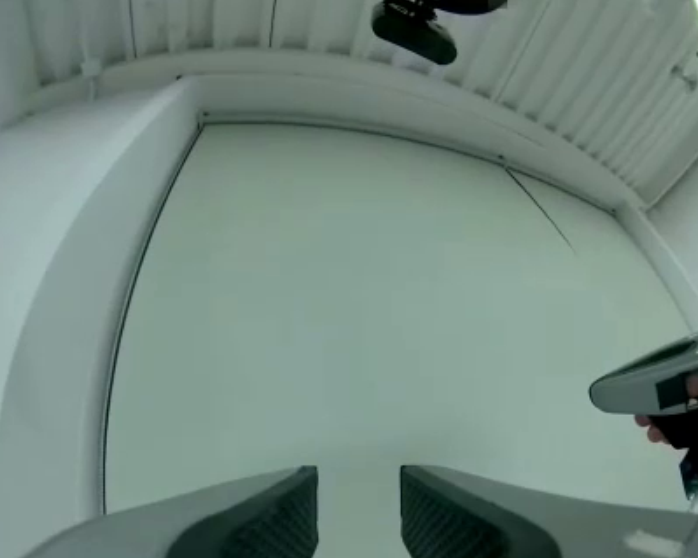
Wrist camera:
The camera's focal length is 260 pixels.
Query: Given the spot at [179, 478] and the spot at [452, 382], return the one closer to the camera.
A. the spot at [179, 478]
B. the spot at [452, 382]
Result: A
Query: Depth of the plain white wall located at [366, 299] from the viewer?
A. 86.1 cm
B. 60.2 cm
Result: B
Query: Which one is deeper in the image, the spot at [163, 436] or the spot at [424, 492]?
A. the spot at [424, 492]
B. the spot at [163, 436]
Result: B
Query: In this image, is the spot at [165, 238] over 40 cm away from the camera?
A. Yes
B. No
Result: A
